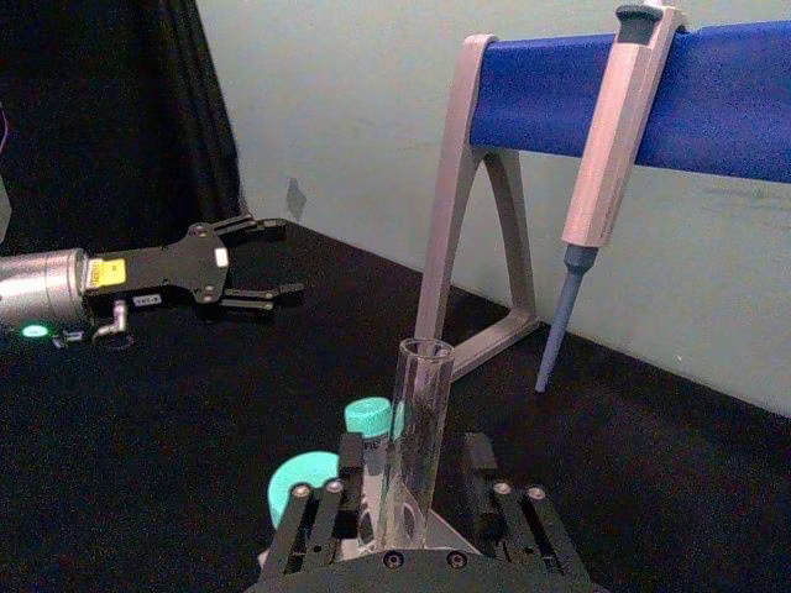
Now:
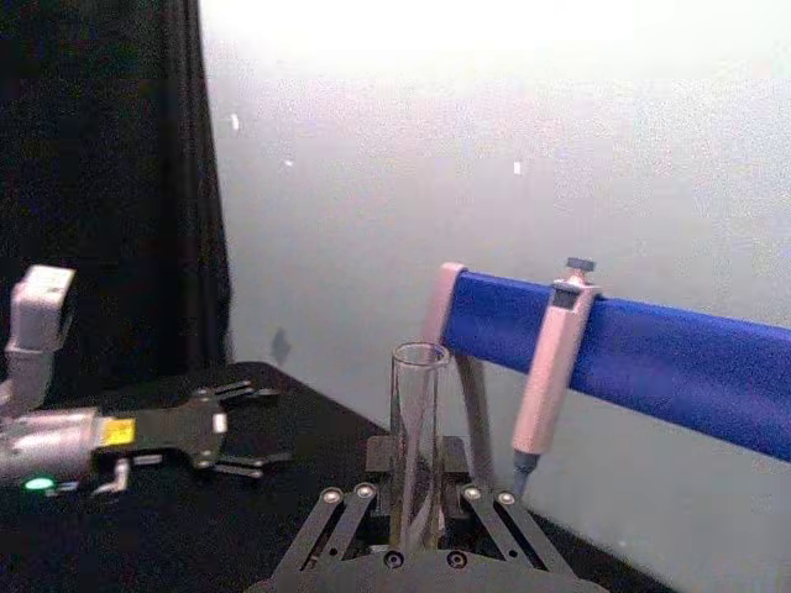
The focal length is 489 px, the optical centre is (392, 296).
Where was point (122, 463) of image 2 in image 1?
[119, 305]
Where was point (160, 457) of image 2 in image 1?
[159, 297]
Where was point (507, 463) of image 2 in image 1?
[548, 289]
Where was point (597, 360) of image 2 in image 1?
[677, 117]
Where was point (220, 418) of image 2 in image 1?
[221, 253]
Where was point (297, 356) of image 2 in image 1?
[313, 206]
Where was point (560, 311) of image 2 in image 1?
[630, 48]
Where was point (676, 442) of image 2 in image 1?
[759, 237]
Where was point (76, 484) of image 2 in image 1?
[81, 334]
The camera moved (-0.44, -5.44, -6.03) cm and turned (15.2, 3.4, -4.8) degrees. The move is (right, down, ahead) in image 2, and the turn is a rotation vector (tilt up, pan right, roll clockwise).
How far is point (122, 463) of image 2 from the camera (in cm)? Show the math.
Same point in image 1: (119, 305)
Lens distortion: small
Corrected for the turn = (119, 305) rotated by (-15.2, -3.4, 4.8) degrees = (63, 415)
Disparity in x = 63 - 122 = -59 px
Pixels from centre = 63 - 392 = -329 px
Depth = (focal length × move right - pixels from centre × move ahead) / disparity = (489 × (-0.44) - (-329) × (-6.03)) / (-59) = (-215.16 - 1983.87) / (-59) = -2199.03 / (-59) = 37.3 cm
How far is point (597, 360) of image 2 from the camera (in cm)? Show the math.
Same point in image 1: (677, 117)
Lens distortion: small
Corrected for the turn = (677, 117) rotated by (-15.2, -3.4, 4.8) degrees = (634, 278)
Disparity in y = 278 - 360 = -82 px
Pixels from centre = 278 - 296 = -18 px
Depth = (focal length × move down - pixels from centre × move ahead) / disparity = (489 × (-5.44) - (-18) × (-6.03)) / (-82) = (-2660.16 - 108.54) / (-82) = -2768.7 / (-82) = 33.8 cm
